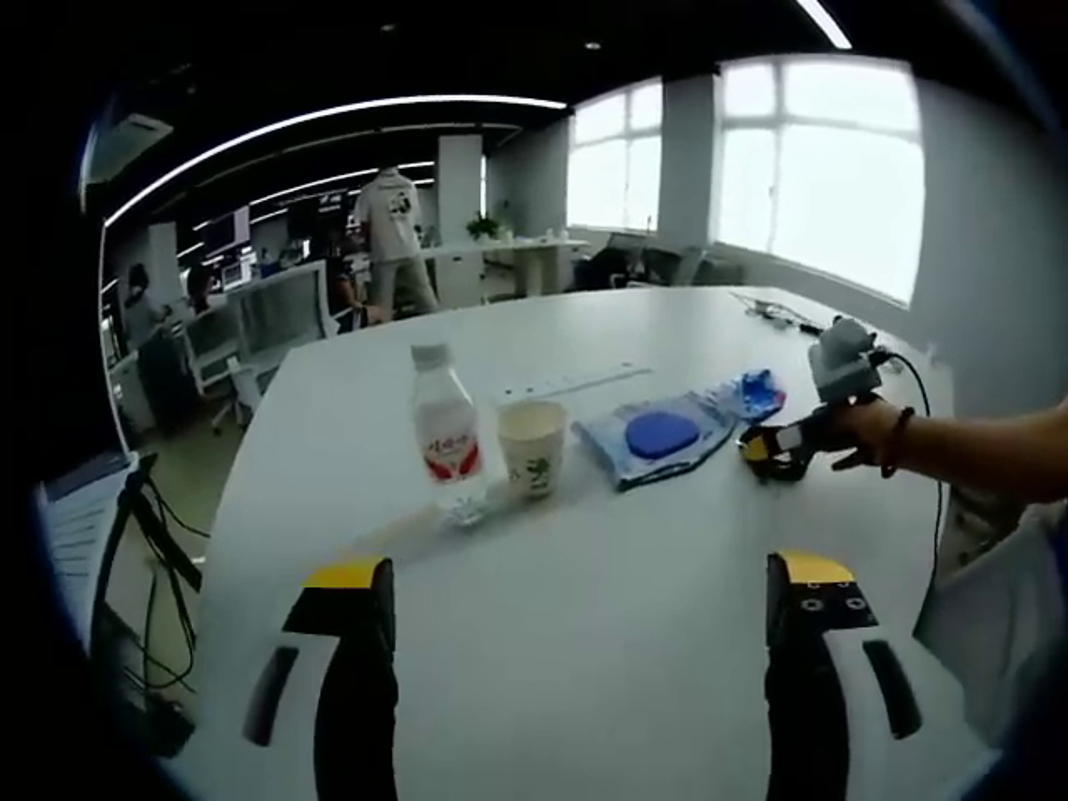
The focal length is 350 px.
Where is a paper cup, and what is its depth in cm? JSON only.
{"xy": [534, 444], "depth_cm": 31.2}
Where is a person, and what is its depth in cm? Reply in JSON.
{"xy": [392, 217], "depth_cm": 197.0}
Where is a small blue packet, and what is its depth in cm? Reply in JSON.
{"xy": [755, 394], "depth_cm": 52.8}
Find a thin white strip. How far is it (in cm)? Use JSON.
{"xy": [576, 382], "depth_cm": 57.8}
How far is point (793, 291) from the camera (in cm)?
204.5
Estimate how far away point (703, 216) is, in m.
2.463
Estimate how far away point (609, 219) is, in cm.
354.0
